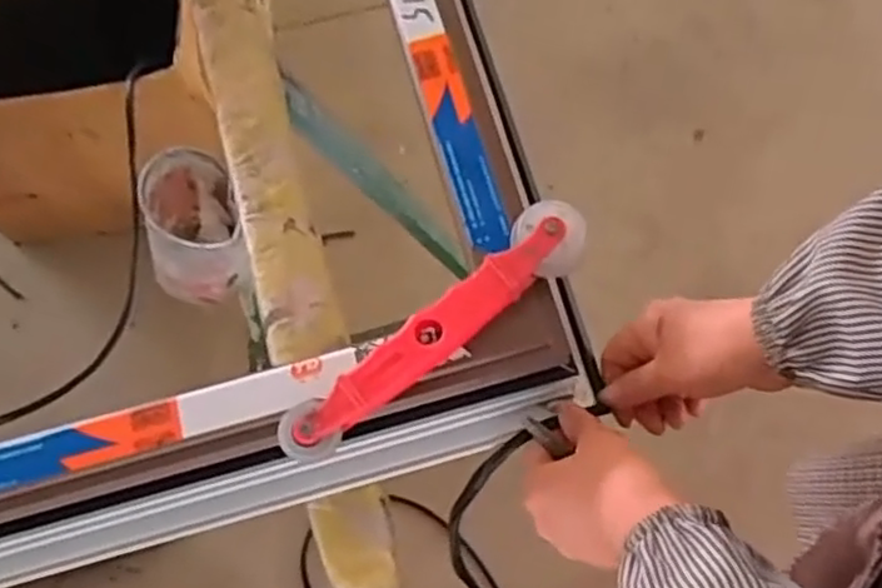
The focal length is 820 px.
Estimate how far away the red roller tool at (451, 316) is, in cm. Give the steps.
Edges: (291, 456), (579, 211)
Actual size parallel to the image plane ≈ 20.1 cm
Size in the image = √((579 - 291)² + (456 - 211)²) = 378 px
Distance from the camera = focal length · actual size / size in the image = 820 · 20.1 / 378 = 43.6 cm
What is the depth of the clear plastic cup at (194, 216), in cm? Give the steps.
Edges: (174, 147), (211, 304)
Actual size parallel to the image plane ≈ 16.4 cm
Size in the image = √((211 - 174)² + (304 - 147)²) = 161 px
Distance from the camera = focal length · actual size / size in the image = 820 · 16.4 / 161 = 83.5 cm
